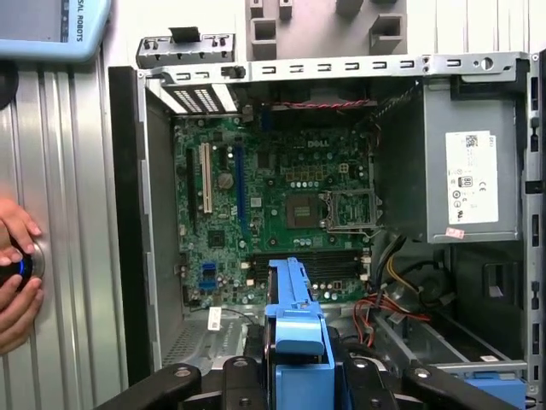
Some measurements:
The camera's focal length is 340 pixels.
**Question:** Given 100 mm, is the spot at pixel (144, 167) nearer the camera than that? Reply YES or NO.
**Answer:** NO

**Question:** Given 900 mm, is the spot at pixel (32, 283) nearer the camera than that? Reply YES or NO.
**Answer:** YES

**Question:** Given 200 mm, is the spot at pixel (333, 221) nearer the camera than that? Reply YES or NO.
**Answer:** NO

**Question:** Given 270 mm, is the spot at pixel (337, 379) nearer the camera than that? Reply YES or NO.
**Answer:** YES

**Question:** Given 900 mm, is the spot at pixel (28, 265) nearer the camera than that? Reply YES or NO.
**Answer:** YES

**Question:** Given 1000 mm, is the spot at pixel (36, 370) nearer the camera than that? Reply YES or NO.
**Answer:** YES

